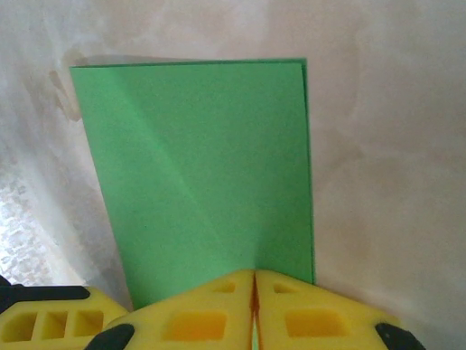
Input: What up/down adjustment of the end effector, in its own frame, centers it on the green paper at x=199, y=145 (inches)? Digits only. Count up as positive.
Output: 1.4
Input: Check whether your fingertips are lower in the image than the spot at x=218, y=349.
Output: no
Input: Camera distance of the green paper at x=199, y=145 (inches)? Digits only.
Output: 3.6
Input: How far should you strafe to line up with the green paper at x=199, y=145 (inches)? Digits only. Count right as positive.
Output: -0.6
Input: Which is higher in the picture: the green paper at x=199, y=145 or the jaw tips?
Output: the green paper at x=199, y=145
